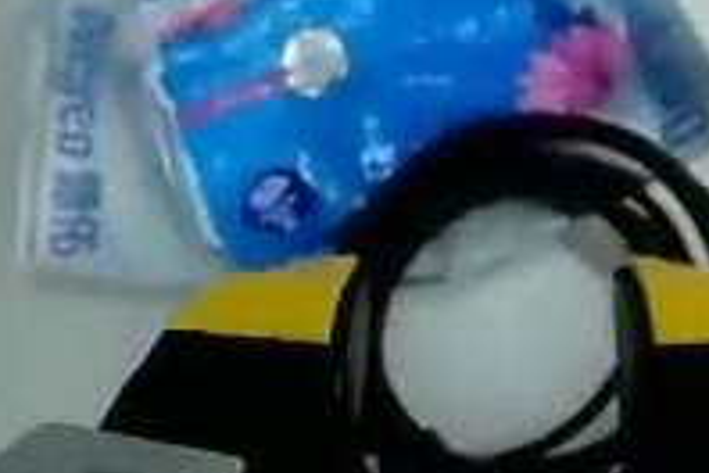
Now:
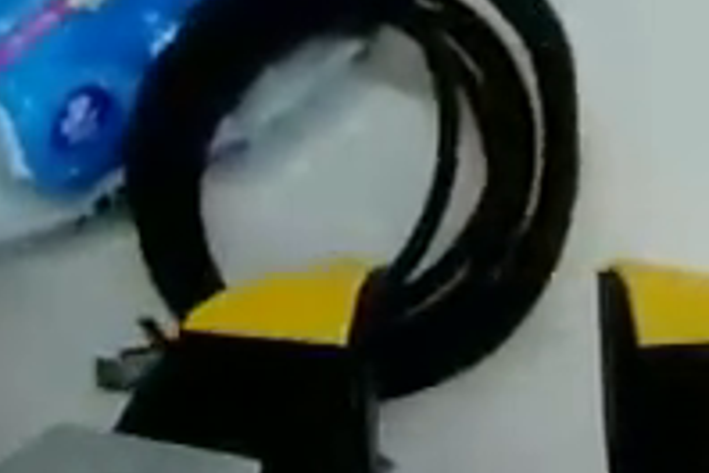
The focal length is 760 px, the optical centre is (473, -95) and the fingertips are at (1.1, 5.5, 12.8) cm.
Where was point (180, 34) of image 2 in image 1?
[400, 167]
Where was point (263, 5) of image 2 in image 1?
[481, 160]
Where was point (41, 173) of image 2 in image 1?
[229, 245]
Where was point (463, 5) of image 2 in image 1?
[667, 219]
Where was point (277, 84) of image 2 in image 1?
[480, 235]
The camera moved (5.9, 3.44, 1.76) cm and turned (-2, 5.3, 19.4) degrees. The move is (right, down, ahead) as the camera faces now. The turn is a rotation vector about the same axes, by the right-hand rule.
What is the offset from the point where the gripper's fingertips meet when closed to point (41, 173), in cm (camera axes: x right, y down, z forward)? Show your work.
Match in image 1: (229, 245)
Lens distortion: too large to triangulate
Depth by eye ≈ 16.1 cm
Right of the camera ≈ -10.9 cm
Down from the camera ≈ 6.8 cm
From the fingertips = (right, down, depth) − fingertips = (-10.9, 6.8, 16.1) − (1.1, 5.5, 12.8) = (-12.0, 1.3, 3.3) cm
Would closing now pinch that exact spot? no
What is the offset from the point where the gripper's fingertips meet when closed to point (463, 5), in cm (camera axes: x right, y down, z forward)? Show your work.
Match in image 1: (667, 219)
Lens distortion: too large to triangulate
Depth by eye ≈ 17.2 cm
Right of the camera = (x − centre x) × depth / focal length = (463 − 473) × 17.2 / 760 = -0.2 cm
Down from the camera = (y − centre y) × depth / focal length = (5 − (-95)) × 17.2 / 760 = 2.3 cm
From the fingertips = (right, down, depth) − fingertips = (-0.2, 2.3, 17.2) − (1.1, 5.5, 12.8) = (-1.3, -3.2, 4.4) cm
Would closing now pinch that exact spot? no
